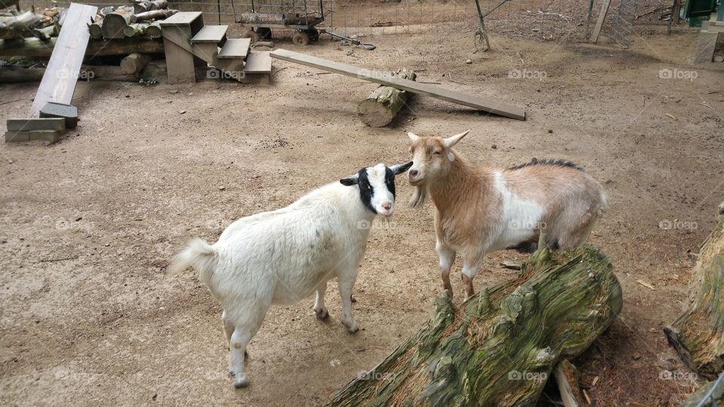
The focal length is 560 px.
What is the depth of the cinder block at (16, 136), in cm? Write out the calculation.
Edge pixels: (4, 136), (29, 136)
Actual size ≈ 39.3 cm
Size in pixels = 29 - 4 = 25 px
Distance from the camera = focal length × actual size / size in pixels = 560 × 39.3 / 25 = 880.3 cm
